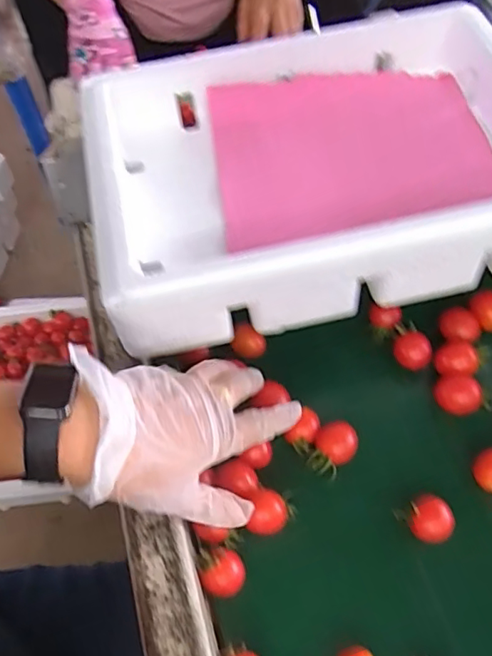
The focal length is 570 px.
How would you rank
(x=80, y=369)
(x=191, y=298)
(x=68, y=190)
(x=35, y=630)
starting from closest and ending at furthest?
(x=80, y=369) → (x=191, y=298) → (x=35, y=630) → (x=68, y=190)

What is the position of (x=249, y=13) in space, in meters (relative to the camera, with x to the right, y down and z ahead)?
(0.007, -0.449, 0.902)

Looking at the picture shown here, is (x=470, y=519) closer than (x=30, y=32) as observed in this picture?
Yes

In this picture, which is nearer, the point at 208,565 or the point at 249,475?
the point at 208,565

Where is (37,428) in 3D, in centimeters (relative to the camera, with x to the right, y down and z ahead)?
(-10.1, 4.9, 27.4)

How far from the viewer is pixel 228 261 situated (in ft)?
1.230

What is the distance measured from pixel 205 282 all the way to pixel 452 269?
0.556 ft

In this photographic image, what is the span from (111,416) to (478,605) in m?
0.250

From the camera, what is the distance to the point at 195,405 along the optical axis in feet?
1.103

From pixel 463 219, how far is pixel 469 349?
0.101 metres

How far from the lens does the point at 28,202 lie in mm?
1275

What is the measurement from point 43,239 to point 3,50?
44.8 centimetres

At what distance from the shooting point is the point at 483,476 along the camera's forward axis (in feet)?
1.211

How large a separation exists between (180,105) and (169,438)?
33.3 cm

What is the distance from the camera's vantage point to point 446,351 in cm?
42.1

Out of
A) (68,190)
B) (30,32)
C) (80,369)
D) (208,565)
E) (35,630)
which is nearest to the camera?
(80,369)

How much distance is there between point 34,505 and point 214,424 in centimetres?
62.8

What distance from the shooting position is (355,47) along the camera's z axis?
535mm

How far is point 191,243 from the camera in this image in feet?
1.470

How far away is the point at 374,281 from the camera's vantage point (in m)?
0.387

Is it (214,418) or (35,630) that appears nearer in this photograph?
(214,418)

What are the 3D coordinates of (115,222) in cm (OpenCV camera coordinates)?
(-8.9, -7.0, 40.8)

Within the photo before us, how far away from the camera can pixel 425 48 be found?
538mm
